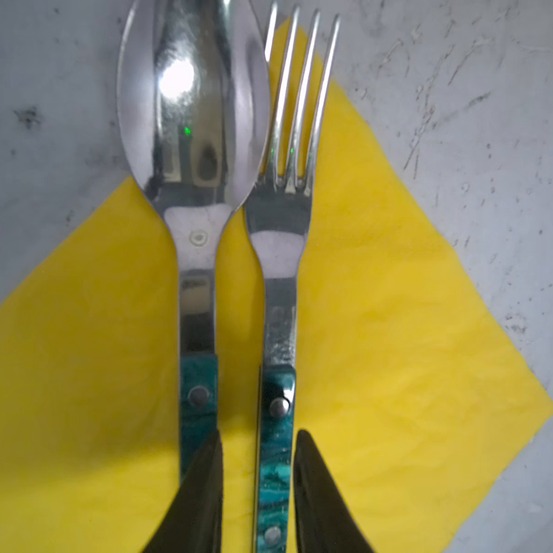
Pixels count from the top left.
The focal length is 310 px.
Q: In this image, should the gripper shift left or right to widen the gap between itself and the spoon at pixel (193, 96)?
A: Right
Q: Looking at this image, if the gripper moves 4.5 cm forward, will the fingertips travel beyond the spoon at pixel (193, 96)?
A: Yes
Q: The spoon at pixel (193, 96) is fixed in place; which horizontal direction should the fork at pixel (282, 229) be shifted to reach it?
A: Left
Q: Please state whether the fork at pixel (282, 229) is down or up from the spoon at pixel (193, 96) in the image frame.
A: Down
